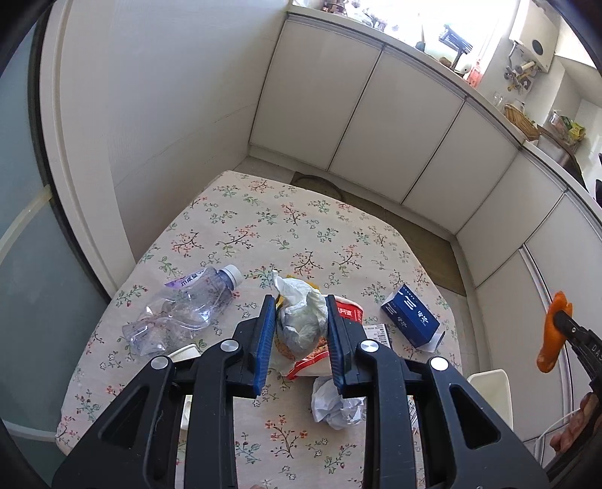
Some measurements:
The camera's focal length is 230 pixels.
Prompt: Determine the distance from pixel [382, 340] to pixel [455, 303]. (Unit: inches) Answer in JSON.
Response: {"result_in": 31}

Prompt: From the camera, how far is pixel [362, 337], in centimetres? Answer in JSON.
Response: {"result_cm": 9}

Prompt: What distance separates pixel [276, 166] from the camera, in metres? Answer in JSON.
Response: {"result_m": 1.10}

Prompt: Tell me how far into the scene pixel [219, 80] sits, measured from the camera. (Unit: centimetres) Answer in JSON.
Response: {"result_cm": 50}

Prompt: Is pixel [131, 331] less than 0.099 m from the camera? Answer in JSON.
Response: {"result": false}

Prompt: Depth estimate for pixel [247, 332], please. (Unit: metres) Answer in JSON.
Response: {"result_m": 0.09}

